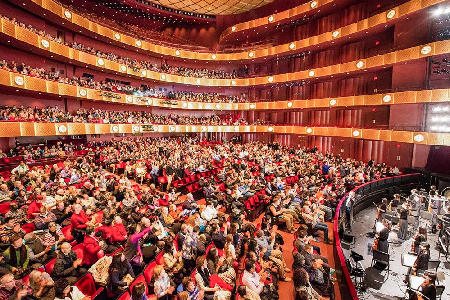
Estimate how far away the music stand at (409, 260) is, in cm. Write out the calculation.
Endpoints: (401, 258), (416, 258)
Real size ~ 32.2 cm
Size in pixels = 416 - 401 = 15 px
Focal length ~ 240 px
Depth = focal length * real size / size in pixels = 240 * 32.2 / 15 = 515.2 cm
